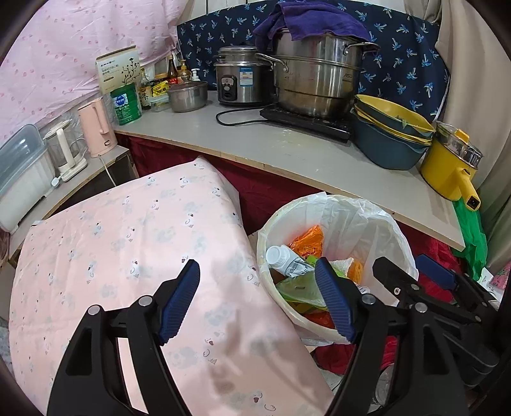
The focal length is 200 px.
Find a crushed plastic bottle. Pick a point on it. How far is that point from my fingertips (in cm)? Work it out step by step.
Where the fingertips would meet: pixel (255, 258), depth ≈ 13.1 cm
Crushed plastic bottle: pixel (283, 258), depth ≈ 26.1 cm
Ahead = object depth - fingertip depth = 26.1 - 13.1 = 13.0 cm
Right of the fingertips ≈ 3.7 cm
Down from the fingertips ≈ 3.4 cm
Total distance = √(ahead² + right² + down²) = √(13.0² + 3.7² + 3.4²) = 13.9 cm
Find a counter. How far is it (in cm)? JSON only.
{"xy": [255, 141], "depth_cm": 47.9}
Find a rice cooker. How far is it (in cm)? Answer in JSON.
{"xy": [243, 80], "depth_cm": 61.7}
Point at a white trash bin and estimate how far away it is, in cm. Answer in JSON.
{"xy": [396, 230], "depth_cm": 26.4}
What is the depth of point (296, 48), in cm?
38.1
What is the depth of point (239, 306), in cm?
22.2
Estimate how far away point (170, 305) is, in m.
0.069
